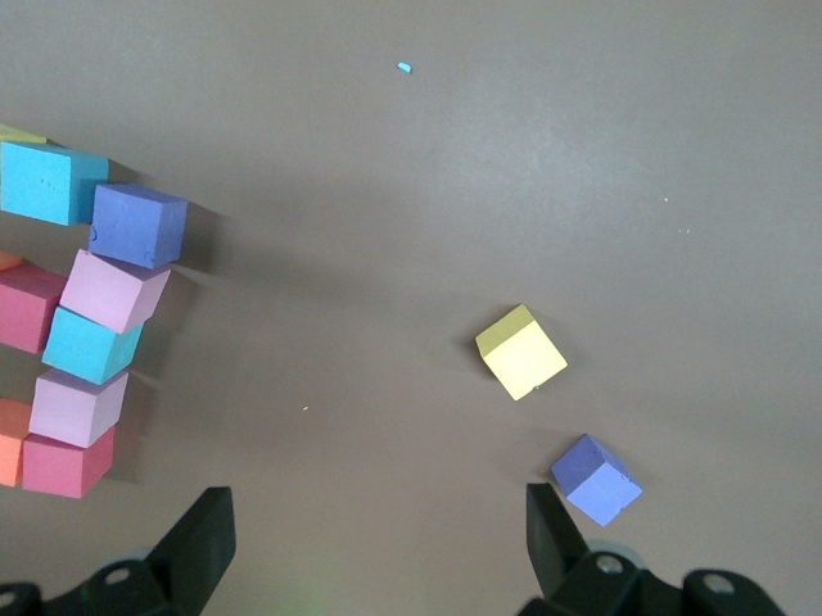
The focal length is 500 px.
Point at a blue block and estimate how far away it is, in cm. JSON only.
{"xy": [49, 180], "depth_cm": 43.0}
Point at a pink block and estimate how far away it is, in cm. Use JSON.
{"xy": [116, 294], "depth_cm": 45.8}
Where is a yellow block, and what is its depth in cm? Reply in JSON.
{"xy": [518, 352], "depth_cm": 47.8}
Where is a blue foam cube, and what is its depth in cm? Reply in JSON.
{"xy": [595, 480], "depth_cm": 51.9}
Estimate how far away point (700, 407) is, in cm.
56.1
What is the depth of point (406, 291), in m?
0.521
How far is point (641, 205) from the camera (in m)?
0.498
